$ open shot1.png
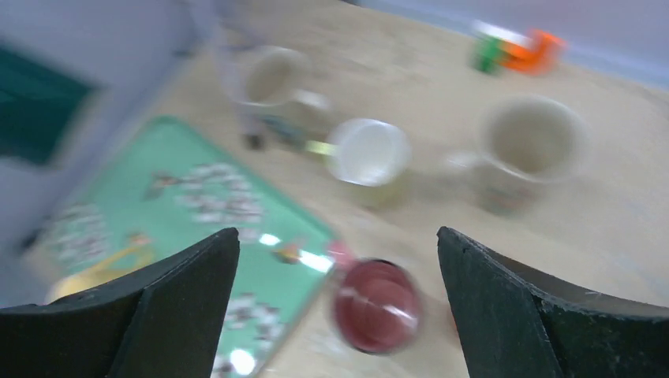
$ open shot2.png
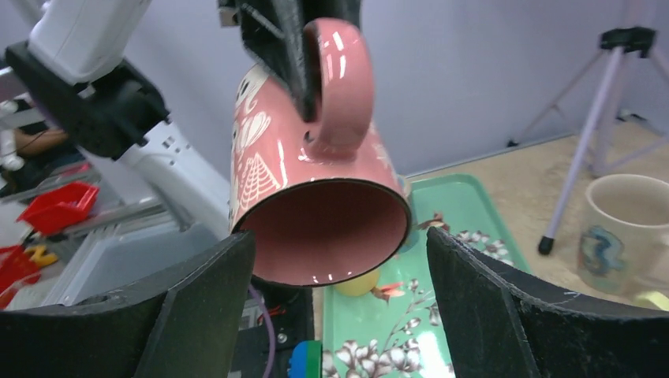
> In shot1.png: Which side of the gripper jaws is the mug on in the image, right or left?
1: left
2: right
2
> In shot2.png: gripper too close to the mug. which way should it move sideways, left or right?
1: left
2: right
1
